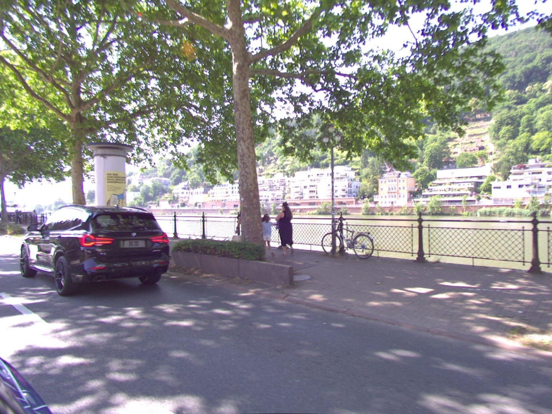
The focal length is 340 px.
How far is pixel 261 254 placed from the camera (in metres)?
7.99

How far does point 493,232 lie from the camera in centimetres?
786

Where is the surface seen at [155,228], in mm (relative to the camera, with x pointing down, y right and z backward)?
(353, -2075, -5979)

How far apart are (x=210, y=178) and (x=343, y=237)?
10.6m

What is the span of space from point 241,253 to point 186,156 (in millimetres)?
15079

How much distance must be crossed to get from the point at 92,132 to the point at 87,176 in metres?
3.88

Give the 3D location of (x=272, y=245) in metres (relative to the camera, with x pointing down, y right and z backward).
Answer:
(1.14, -0.11, -10.60)

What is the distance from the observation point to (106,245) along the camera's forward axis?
18.4ft

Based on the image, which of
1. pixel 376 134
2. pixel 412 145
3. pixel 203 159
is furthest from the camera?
pixel 203 159

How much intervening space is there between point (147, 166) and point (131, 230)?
1823 centimetres

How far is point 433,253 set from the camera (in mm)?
8847

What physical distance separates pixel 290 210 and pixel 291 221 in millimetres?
342

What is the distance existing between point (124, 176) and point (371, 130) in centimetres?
1051

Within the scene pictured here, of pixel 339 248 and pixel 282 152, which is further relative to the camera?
pixel 282 152

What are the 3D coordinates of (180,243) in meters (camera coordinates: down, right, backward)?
(0.66, -1.76, -6.41)

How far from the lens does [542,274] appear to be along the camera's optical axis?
23.1 feet

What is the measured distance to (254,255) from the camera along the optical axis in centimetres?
769

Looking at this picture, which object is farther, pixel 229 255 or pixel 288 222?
pixel 288 222

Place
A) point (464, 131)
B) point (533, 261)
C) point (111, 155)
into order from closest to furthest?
point (533, 261) < point (464, 131) < point (111, 155)

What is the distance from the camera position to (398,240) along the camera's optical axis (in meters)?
9.45

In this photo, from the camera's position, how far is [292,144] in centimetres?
1460

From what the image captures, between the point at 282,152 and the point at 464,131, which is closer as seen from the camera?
the point at 464,131

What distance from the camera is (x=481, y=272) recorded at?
7.54 metres
